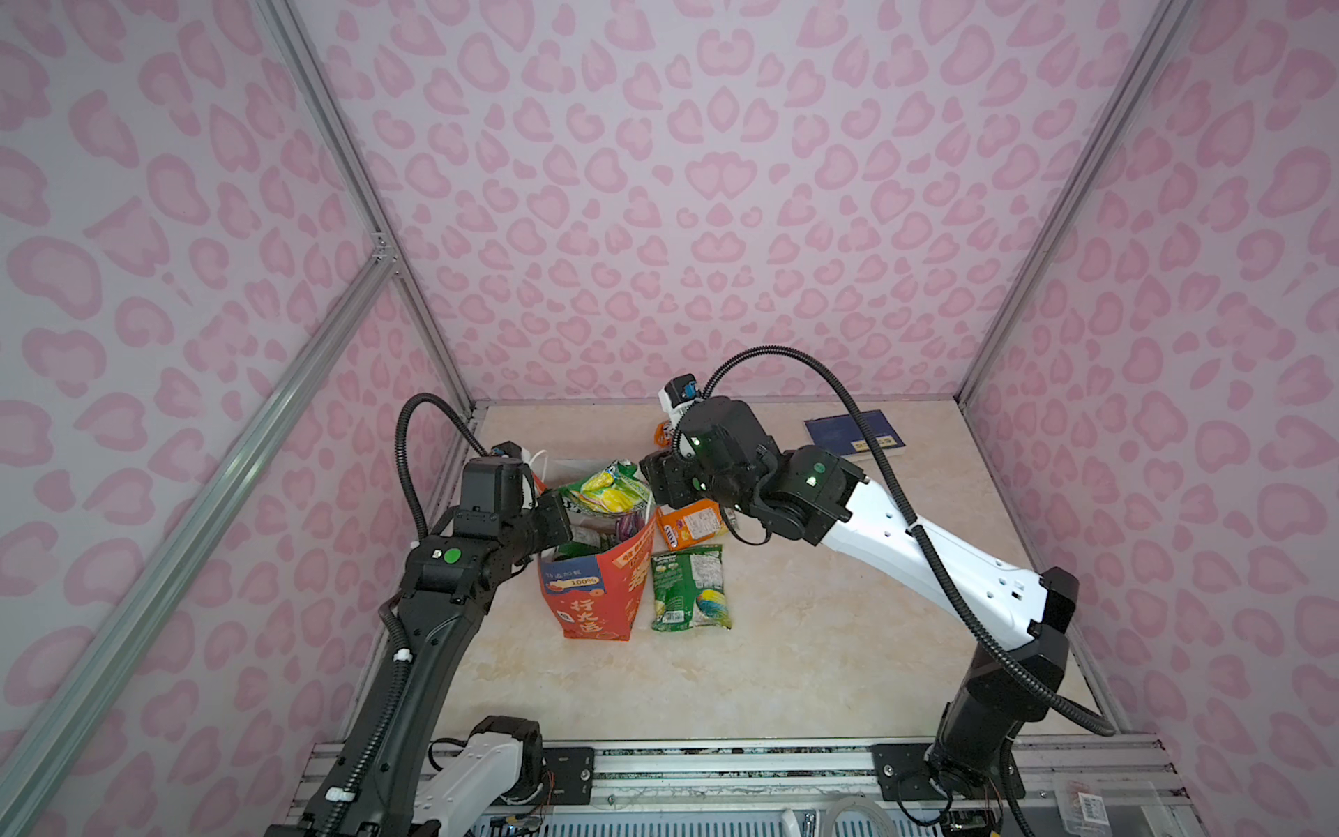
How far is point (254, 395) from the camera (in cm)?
68.1
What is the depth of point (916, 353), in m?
1.18
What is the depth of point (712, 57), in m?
0.77
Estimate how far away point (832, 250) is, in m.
0.99
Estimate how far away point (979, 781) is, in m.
0.64
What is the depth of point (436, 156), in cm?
85.1
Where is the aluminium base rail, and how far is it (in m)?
(746, 766), 0.761 m
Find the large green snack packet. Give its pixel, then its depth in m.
(688, 584), 0.900 m
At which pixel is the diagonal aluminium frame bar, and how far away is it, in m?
(198, 518), 0.567 m
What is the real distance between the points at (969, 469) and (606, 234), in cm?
88.1
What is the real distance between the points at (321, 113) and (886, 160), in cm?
87.8
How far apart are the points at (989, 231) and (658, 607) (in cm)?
90.8
